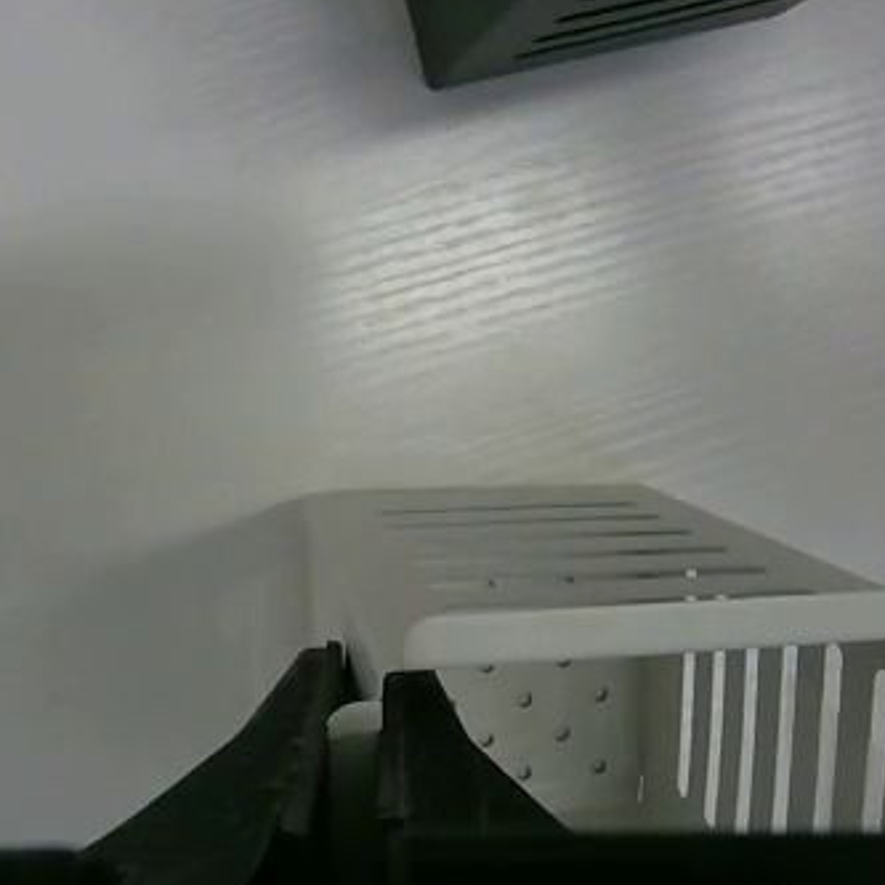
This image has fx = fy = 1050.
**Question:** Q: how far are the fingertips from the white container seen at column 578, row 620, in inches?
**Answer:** 1.6 inches.

